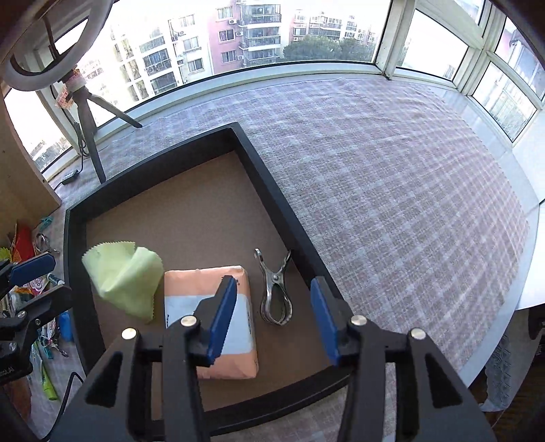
**Distance between the metal clip at pixel (276, 292) and pixel (94, 194) please
A rough figure will do. Say it as you would aloud.**
thirty centimetres

**Distance between pixel (226, 160) and pixel (152, 81) please
A rough figure will do. Say it as you would aloud.**
thirty centimetres

**Distance between pixel (338, 80) and pixel (403, 244) please
A rough figure will do. Say it as you would aloud.**
forty-five centimetres

**Distance between pixel (305, 274) and pixel (179, 267) please
A rough figure will do. Say it as you would aloud.**
fifteen centimetres

**Which is nearer in depth, pixel (179, 267) or pixel (152, 81)?**
pixel (179, 267)

**Compute the depth of pixel (338, 80) in camera coordinates. A rough figure will do. Say it as you would aloud.**
forty-three centimetres

**What's the depth to the metal clip at pixel (276, 292)? A rough figure will do. Say it as you would aloud.**
twenty-three centimetres

**Depth order question: does pixel (305, 274) come after pixel (226, 160) going away from the camera?**
no

